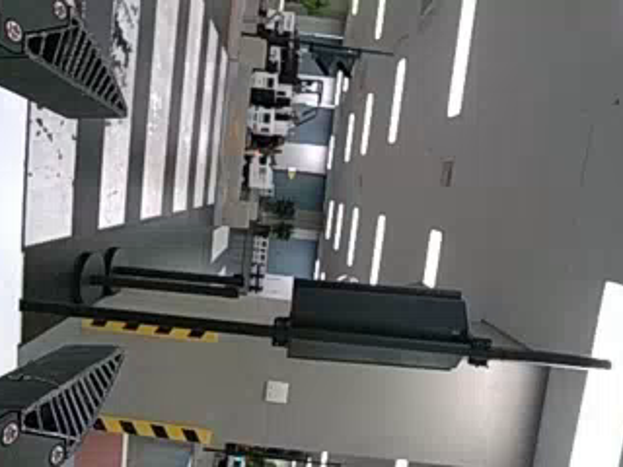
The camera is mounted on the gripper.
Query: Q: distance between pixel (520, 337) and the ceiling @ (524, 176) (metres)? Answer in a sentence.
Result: The estimated distance from the ceiling @ (524, 176) to pixel (520, 337) is 1.09 m.
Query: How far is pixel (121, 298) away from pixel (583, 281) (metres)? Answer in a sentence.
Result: The 3D distance between pixel (121, 298) and pixel (583, 281) comes to 2.65 m.
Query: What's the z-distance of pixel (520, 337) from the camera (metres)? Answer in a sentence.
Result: Relative to the camera, pixel (520, 337) sits at a depth of 2.82 m.
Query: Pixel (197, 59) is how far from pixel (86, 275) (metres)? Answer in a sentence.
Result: As the crow flies, pixel (86, 275) to pixel (197, 59) is 2.92 m.
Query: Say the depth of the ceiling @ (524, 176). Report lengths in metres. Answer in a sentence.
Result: Looking through the camera, the ceiling @ (524, 176) is about 3.01 m away.
